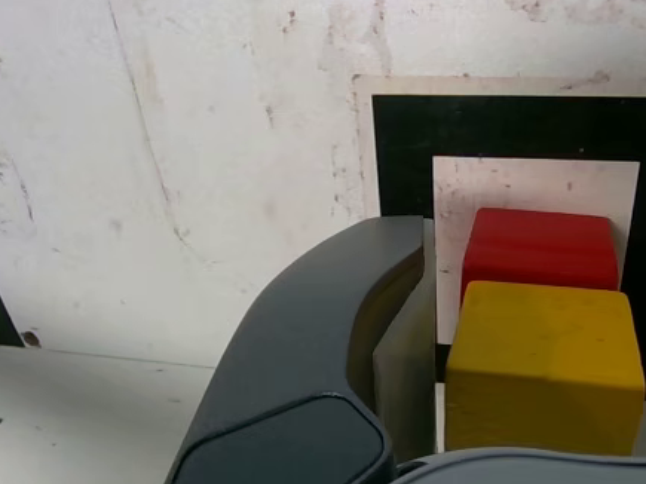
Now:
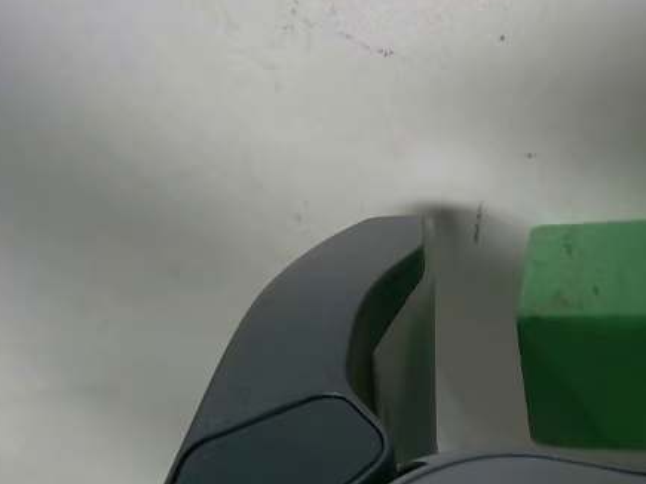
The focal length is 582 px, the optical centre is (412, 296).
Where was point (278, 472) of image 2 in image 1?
on the gripper
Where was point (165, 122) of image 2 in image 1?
hidden
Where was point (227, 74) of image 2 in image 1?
hidden
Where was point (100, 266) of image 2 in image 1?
out of view
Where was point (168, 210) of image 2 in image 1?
out of view
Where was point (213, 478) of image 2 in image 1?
on the gripper
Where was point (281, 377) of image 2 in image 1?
on the gripper
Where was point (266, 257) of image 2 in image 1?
out of view
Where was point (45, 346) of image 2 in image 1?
out of view
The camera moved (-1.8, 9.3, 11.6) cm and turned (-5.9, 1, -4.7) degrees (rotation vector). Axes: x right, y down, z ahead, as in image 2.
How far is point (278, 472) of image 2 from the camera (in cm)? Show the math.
In image 1: it moves with the camera, so can't triangulate
Depth ~ 6.9 cm
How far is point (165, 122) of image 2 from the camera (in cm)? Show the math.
In image 1: hidden, so can't triangulate
Depth ~ 15.9 cm
